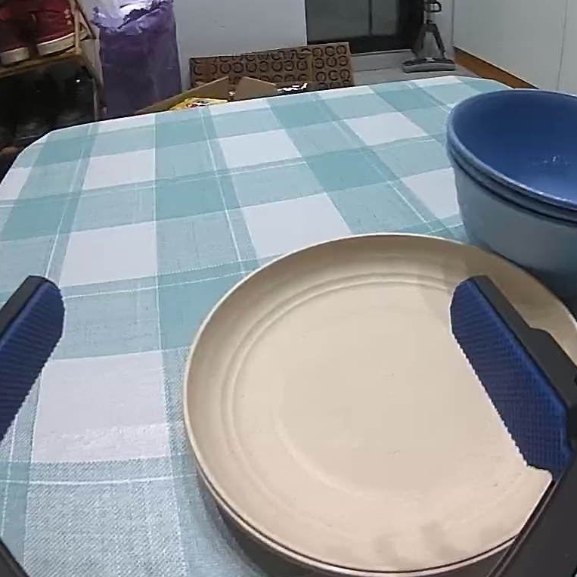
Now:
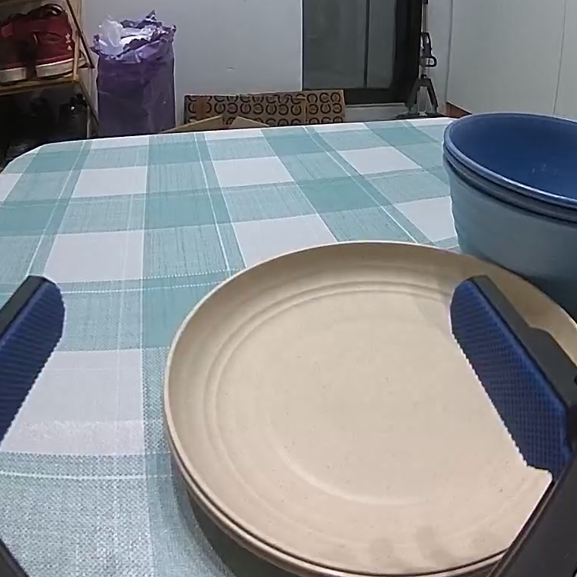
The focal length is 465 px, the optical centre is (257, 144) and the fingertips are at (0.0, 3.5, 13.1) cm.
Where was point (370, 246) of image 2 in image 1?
[376, 240]
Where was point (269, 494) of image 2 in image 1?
[282, 493]
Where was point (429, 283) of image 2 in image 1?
[434, 272]
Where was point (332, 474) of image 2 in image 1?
[341, 472]
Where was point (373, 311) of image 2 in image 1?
[380, 305]
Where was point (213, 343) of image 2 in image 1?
[228, 344]
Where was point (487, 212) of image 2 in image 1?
[488, 207]
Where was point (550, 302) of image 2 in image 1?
[550, 296]
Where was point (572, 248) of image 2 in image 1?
[573, 245]
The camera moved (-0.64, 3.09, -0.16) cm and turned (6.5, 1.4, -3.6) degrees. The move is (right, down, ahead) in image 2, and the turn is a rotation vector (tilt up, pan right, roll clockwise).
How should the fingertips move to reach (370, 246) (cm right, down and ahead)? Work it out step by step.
Same point in image 1: (376, 240)
Lens distortion: small
With the camera's turn undone = (376, 240) rotated by (-6.5, -1.4, 3.6) degrees = (359, 303)
Shift in y = 303 − 246 = 57 px
Pixels from centre = 303 − 144 = 159 px
Depth = (focal length × move down − pixels from centre × move ahead) ÷ shift = (465 × 3.09 − 159 × (-0.16)) ÷ 57 = (1436.85 − (-25.44)) ÷ 57 = 1462.29 ÷ 57 = 25.7 cm
Right of the camera ≈ 6.5 cm
Down from the camera ≈ 5.9 cm
Offset = (right, down, depth) − fingertips = (6.5, 5.9, 25.7) − (0.0, 3.5, 13.1) = (6.5, 2.4, 12.6) cm
Between the fingers? no
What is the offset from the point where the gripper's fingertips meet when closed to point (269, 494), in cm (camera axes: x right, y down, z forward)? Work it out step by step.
Same point in image 1: (282, 493)
Lens distortion: too large to triangulate
Depth ≈ 14.0 cm
Right of the camera ≈ 0.5 cm
Down from the camera ≈ 13.4 cm
Offset = (right, down, depth) − fingertips = (0.5, 13.4, 14.0) − (0.0, 3.5, 13.1) = (0.5, 9.9, 0.9) cm
Between the fingers? no
